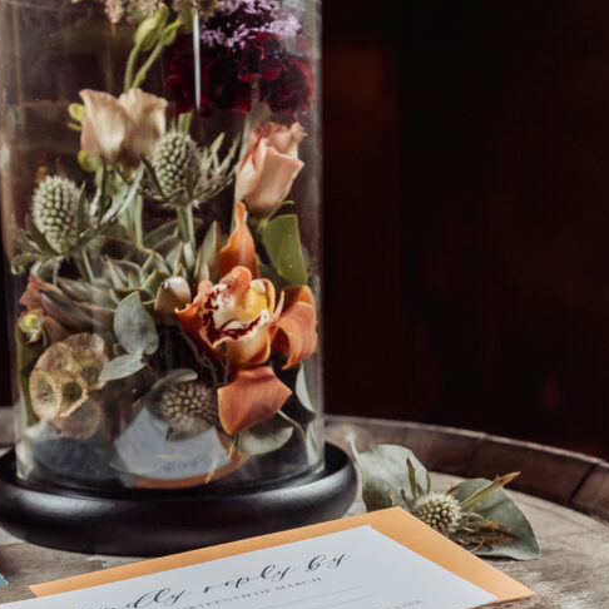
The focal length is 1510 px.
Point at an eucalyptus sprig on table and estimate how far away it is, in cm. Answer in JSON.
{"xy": [450, 508], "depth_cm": 54.7}
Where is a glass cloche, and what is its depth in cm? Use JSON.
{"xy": [157, 173], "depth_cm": 51.9}
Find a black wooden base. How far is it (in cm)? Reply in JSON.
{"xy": [162, 510], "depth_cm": 52.5}
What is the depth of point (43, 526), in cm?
53.7
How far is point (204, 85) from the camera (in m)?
0.53
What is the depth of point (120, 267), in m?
0.53
